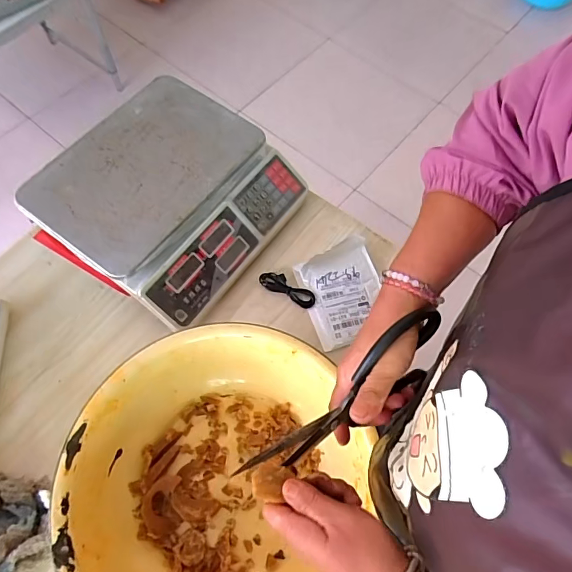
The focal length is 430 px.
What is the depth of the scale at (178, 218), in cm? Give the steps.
Opposite edges: (89, 130), (247, 267)
Physical size ≈ 33.1 cm
Apparent size = √((247 - 89)² + (267 - 130)²) = 209 px
Distance from the camera = focal length × physical size / apparent size = 430 × 33.1 / 209 = 68.1 cm
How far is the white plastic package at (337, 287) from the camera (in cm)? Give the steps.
Opposite edges: (314, 256), (350, 344)
Physical size ≈ 14.7 cm
Apparent size = √((350 - 314)² + (344 - 256)²) = 95 px
Distance from the camera = focal length × physical size / apparent size = 430 × 14.7 / 95 = 66.5 cm
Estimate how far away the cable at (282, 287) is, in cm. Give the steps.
Opposite edges: (261, 274), (315, 302)
Physical size ≈ 9.6 cm
Apparent size = √((315 - 261)² + (302 - 274)²) = 61 px
Distance from the camera = focal length × physical size / apparent size = 430 × 9.6 / 61 = 67.7 cm
